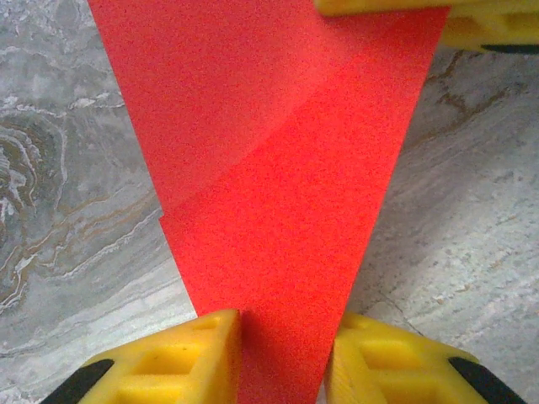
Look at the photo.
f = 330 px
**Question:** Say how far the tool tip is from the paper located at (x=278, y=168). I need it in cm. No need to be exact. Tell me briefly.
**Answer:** Approximately 4 centimetres.

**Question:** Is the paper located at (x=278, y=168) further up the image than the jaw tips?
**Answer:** Yes.

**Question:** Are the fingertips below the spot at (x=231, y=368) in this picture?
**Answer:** No.

